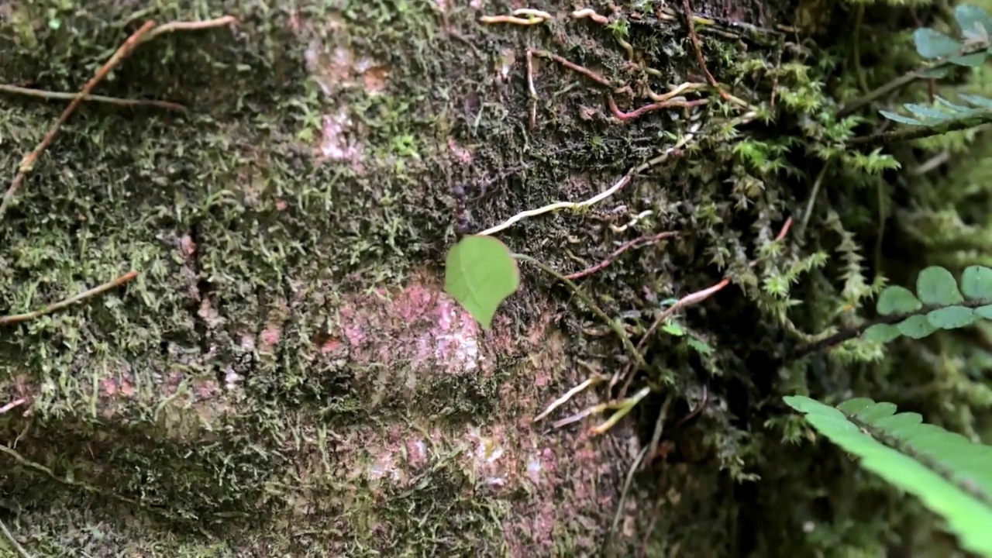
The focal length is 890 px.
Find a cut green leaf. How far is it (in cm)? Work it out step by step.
Pixel: (480, 276)
Opposite edges: (477, 235), (486, 328)
Apparent size = √((486 - 477)² + (328 - 235)²) = 93 px
True size ≈ 1.4 cm
Distance from the camera = focal length · true size / apparent size = 890 · 1.4 / 93 = 13.4 cm
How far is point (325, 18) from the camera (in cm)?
12.6
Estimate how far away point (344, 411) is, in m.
0.138
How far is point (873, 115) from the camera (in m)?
0.179
